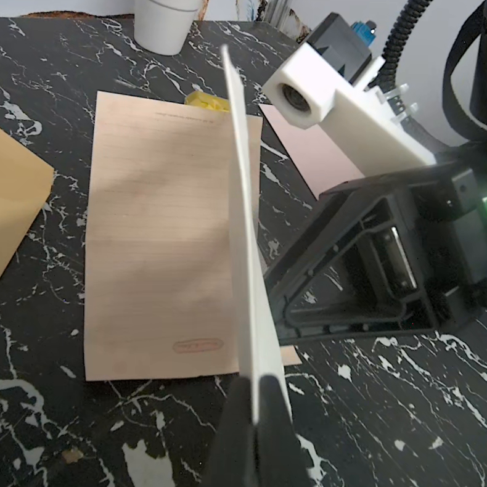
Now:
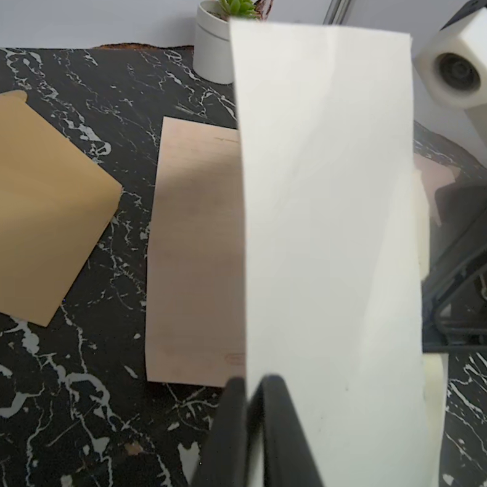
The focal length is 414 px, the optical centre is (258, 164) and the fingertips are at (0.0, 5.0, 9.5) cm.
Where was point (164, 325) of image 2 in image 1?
[105, 318]
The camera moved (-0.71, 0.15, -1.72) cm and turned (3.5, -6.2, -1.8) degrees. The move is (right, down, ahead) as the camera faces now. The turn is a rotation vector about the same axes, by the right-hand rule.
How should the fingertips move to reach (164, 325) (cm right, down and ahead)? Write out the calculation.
Same point in image 1: (105, 318)
Lens distortion: small
Corrected for the turn = (105, 318) rotated by (-3.5, 6.2, 1.8) degrees = (146, 337)
Shift in x = 146 - 164 = -18 px
Pixels from centre = 146 - 258 = -112 px
Depth = (focal length * move right - pixels from centre * move ahead) / shift = (414 * (-0.71) - (-112) * (-1.72)) / (-18) = (-293.94 - 192.64) / (-18) = -486.58 / (-18) = 27.0 cm
Right of the camera ~ -6.2 cm
Down from the camera ~ 9.9 cm
From the fingertips = (right, down, depth) - fingertips = (-6.2, 9.9, 27.0) - (0.0, 5.0, 9.5) = (-6.2, 4.9, 17.5) cm
Would the fingertips close on that exact spot? no
